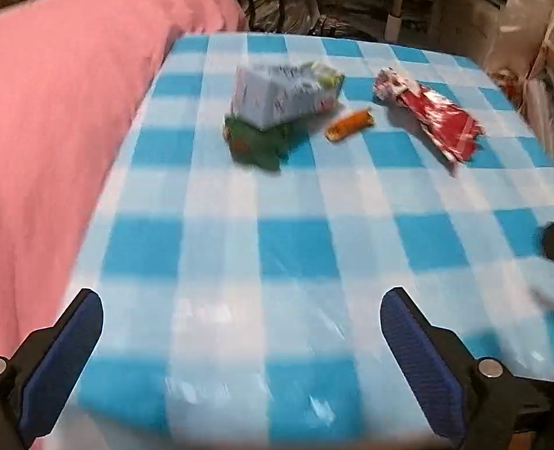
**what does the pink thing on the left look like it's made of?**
it looks like it's made of soft fabric.

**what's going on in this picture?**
a gripper's two fingers are open over a blue and white checked surface with a few colourful wrapper-like items near the far end and pink fabric on the left.

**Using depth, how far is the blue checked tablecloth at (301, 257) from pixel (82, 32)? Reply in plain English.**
A string stretched from the blue checked tablecloth at (301, 257) to pixel (82, 32) would measure 40.0 cm.

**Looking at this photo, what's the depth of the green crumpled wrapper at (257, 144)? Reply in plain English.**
Along the camera's viewing axis, the green crumpled wrapper at (257, 144) is 29.4 cm out.

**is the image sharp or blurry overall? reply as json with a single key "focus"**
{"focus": "blurry"}

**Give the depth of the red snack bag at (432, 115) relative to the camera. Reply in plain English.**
The distance between the lens and the red snack bag at (432, 115) is 35.4 cm.

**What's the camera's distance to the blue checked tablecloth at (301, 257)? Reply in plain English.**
Along the camera's viewing axis, the blue checked tablecloth at (301, 257) is 25.1 cm out.

